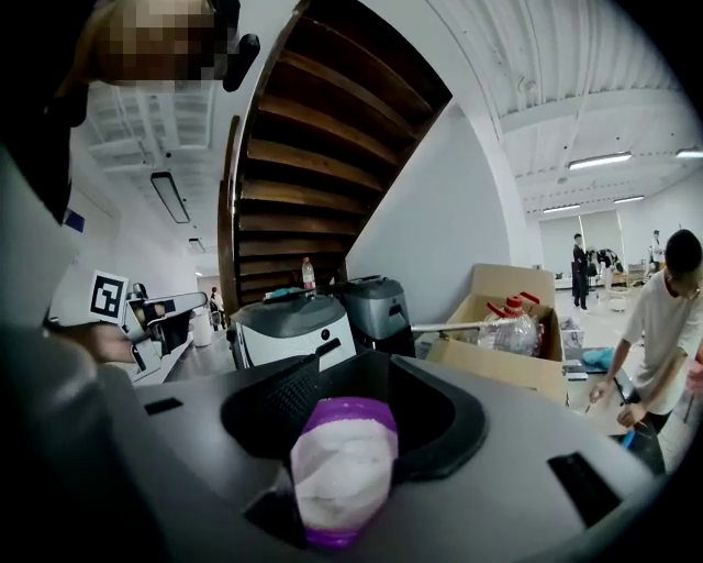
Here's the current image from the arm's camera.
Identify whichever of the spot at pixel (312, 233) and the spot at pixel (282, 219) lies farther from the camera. The spot at pixel (312, 233).
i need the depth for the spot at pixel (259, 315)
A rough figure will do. Around 0.7 m.
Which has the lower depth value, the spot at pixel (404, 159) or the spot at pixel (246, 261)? The spot at pixel (404, 159).
